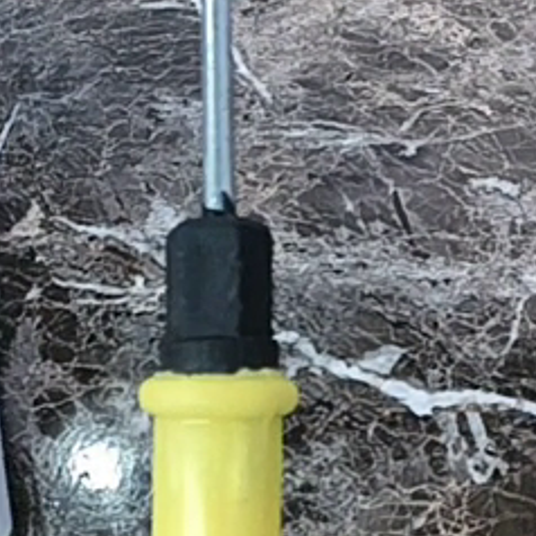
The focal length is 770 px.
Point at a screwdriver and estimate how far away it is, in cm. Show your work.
Position in the image: (217, 399)
Edge pixels: (152, 377), (284, 377)
Span in pixels = 284 - 152 = 132 px
True span ~ 1.5 cm
Depth = focal length * true span / span in pixels = 770 * 1.5 / 132 = 8.8 cm
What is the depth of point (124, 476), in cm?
23.0
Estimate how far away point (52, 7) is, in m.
0.321
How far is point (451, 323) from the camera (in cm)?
21.8
